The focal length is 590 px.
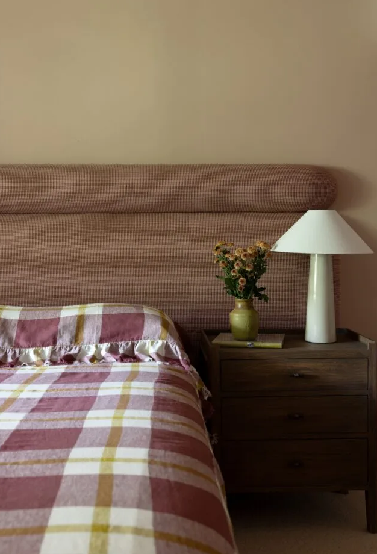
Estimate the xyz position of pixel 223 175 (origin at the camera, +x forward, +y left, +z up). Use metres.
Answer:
(2.46, -0.14, 0.42)

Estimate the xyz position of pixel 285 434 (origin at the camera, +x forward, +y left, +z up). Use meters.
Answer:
(2.15, -0.35, -0.57)

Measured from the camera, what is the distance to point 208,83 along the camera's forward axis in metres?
2.58

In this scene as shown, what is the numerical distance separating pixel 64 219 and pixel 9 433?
1248 mm

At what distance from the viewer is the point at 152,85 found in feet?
8.42

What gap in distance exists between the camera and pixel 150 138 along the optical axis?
2.58 metres

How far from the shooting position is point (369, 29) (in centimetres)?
259

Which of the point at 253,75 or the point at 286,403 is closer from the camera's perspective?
the point at 286,403

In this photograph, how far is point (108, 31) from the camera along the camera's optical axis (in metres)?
2.55

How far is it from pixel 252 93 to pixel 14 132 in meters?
1.04

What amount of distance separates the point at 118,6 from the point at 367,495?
2204mm

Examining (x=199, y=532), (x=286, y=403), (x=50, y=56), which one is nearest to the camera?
(x=199, y=532)

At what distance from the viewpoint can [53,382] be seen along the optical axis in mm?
1813

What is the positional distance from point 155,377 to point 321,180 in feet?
3.83

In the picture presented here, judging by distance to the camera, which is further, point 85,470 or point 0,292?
point 0,292

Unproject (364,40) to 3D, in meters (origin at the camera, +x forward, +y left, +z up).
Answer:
(2.59, -0.76, 1.03)

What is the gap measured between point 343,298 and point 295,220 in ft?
1.42

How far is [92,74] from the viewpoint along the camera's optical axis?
8.38ft

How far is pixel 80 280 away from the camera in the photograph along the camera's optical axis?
2458mm

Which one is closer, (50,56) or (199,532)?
(199,532)

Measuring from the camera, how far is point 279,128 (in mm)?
2595

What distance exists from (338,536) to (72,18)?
2.31 meters

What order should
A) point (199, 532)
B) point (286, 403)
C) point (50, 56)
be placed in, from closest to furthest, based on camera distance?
1. point (199, 532)
2. point (286, 403)
3. point (50, 56)
